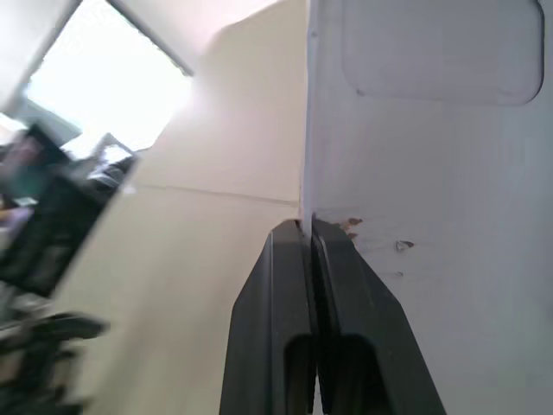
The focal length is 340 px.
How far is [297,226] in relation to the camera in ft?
0.29

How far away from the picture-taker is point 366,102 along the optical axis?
0.12 metres

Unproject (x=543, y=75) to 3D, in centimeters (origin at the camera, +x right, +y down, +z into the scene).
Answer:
(10.9, -5.3, 13.6)

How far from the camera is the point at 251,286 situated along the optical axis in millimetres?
68

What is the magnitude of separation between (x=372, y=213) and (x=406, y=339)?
5.3 cm

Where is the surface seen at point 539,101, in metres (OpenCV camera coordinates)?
(0.107, -0.042, 0.134)

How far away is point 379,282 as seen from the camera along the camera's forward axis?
6.8 centimetres

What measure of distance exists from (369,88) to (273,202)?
220mm

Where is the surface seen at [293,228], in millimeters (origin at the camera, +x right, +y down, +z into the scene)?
(5, 5, 85)

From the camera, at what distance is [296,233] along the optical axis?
0.08 m

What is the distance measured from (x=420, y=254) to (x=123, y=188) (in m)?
0.73

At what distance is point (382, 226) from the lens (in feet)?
0.36

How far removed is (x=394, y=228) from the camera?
0.11m

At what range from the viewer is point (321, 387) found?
0.07m

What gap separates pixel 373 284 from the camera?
0.219ft
